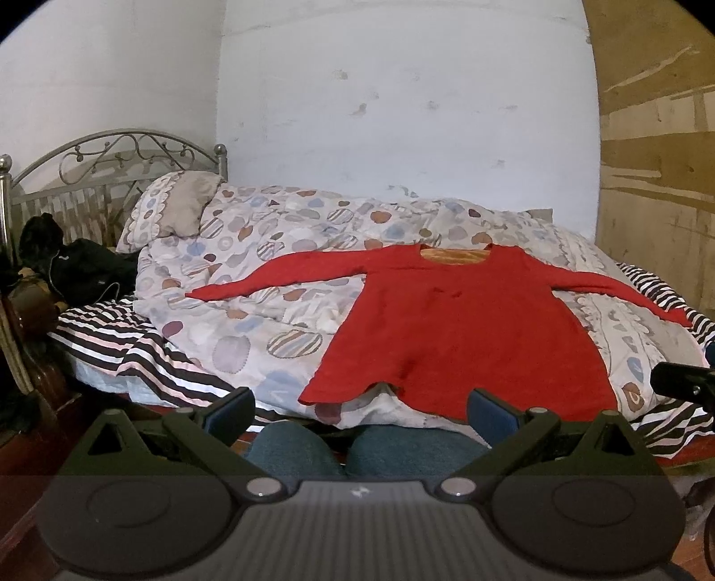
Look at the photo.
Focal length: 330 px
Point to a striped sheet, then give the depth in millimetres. (x=116, y=340), 553mm
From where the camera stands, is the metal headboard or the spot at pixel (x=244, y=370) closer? Going with the spot at pixel (x=244, y=370).
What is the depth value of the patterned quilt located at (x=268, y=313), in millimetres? Estimated at 570mm.
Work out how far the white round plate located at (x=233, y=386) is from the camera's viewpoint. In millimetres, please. I can't tell, because I don't see any white round plate.
